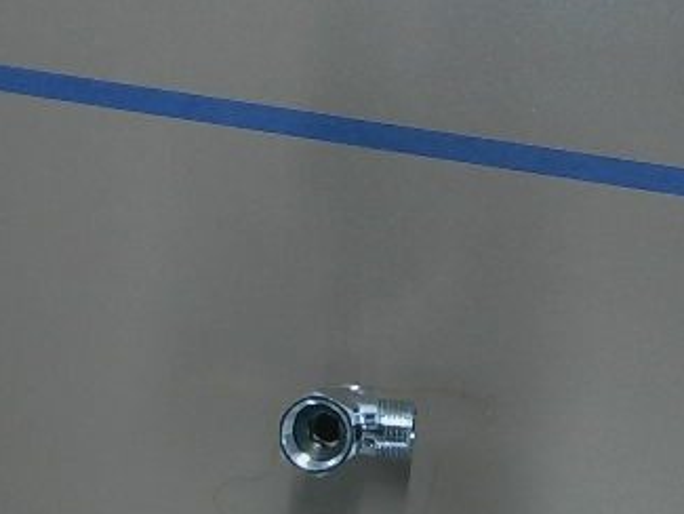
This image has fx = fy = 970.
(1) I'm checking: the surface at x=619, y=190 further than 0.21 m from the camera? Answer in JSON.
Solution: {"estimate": true}
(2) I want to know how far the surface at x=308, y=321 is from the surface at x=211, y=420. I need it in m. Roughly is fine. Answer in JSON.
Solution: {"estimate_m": 0.05}
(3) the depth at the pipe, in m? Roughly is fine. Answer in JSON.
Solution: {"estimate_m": 0.31}
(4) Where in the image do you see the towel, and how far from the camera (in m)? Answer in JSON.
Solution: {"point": null, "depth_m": null}
